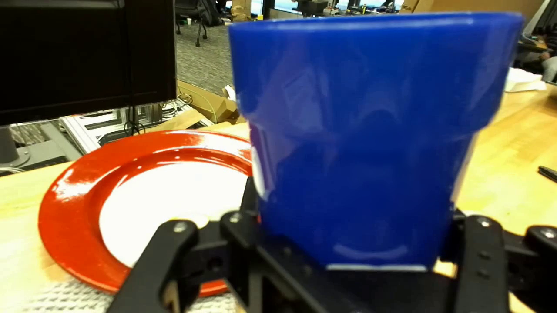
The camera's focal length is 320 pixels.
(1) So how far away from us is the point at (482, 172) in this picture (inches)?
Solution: 20.6 in
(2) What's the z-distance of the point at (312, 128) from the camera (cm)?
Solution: 8.3 cm
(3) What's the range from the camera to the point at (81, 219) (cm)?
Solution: 30.1 cm
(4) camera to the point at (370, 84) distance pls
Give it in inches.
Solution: 2.9 in
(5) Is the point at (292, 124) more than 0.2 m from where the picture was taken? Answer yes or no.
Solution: No
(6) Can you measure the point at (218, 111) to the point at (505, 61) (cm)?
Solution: 260.1 cm
